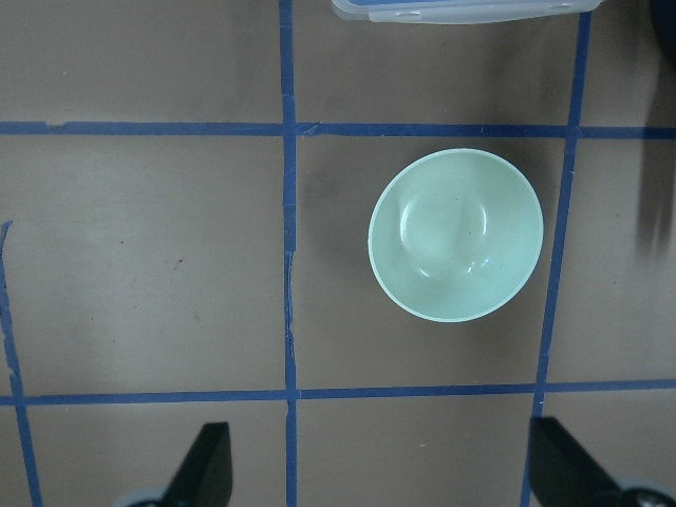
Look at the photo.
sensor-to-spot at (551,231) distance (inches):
17
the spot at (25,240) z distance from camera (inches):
16
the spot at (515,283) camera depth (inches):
15
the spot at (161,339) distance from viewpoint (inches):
17
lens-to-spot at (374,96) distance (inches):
16
